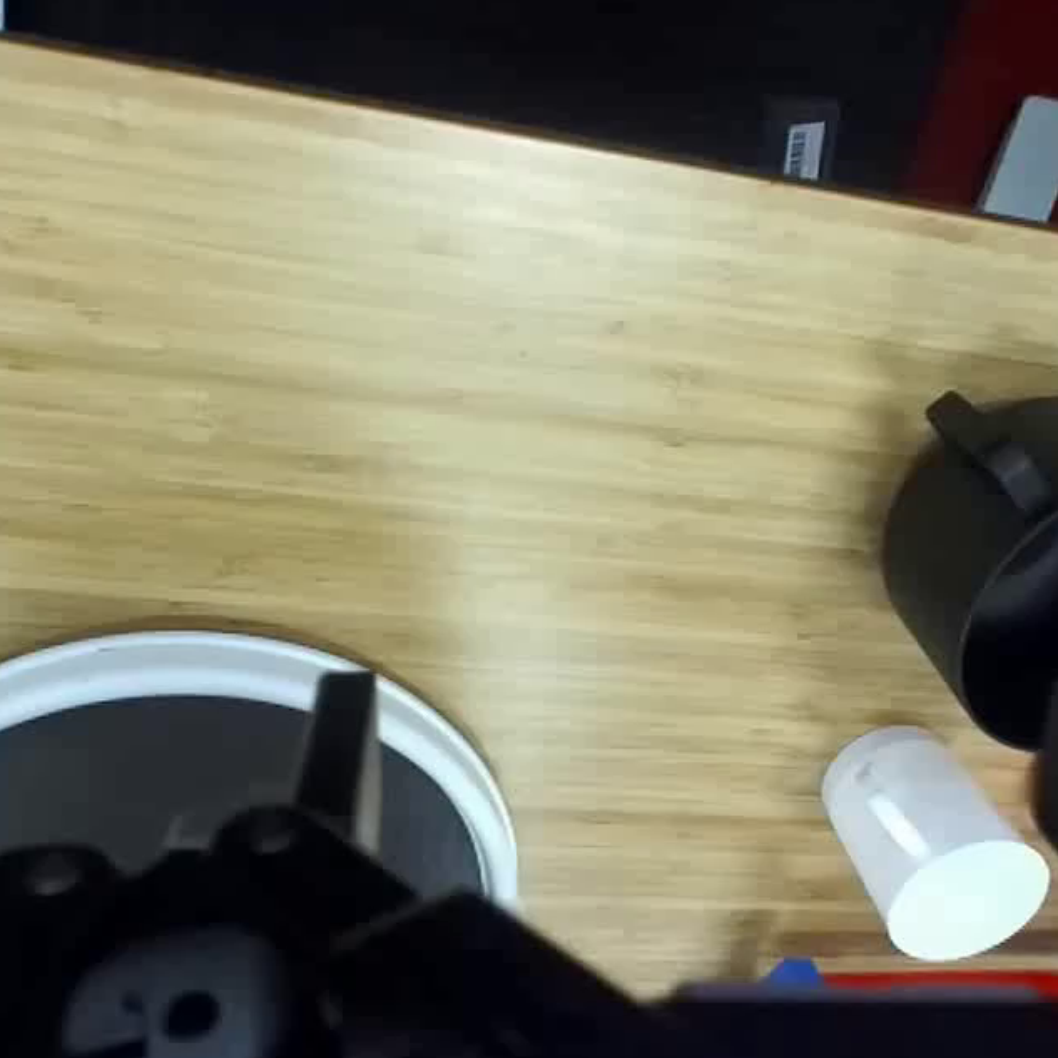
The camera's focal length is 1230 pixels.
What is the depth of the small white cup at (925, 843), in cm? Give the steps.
Real span: about 6.7 cm
Edge pixels: (869, 894), (983, 793)
Apparent span = sqrt((983 - 869)^2 + (894 - 793)^2) = 152 px
Distance from the camera = focal length * real span / apparent span = 1230 * 6.7 / 152 = 54.2 cm
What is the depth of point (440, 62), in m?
1.175
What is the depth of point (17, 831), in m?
0.418
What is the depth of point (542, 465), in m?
0.483
